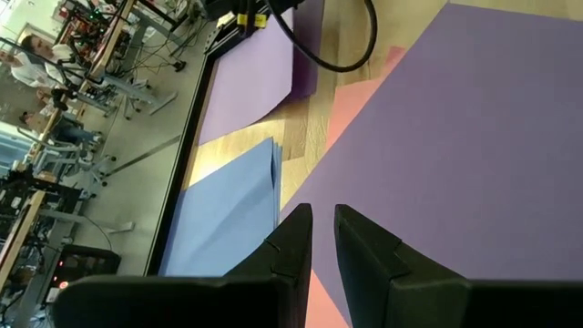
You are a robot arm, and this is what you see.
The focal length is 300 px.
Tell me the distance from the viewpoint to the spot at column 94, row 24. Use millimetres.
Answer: 3645 millimetres
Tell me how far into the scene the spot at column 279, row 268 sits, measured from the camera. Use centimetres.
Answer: 6.0 centimetres
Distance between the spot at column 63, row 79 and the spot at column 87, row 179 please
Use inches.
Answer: 55.9 inches
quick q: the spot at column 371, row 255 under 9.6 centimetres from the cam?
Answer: yes
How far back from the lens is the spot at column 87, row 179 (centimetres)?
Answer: 421.6 centimetres
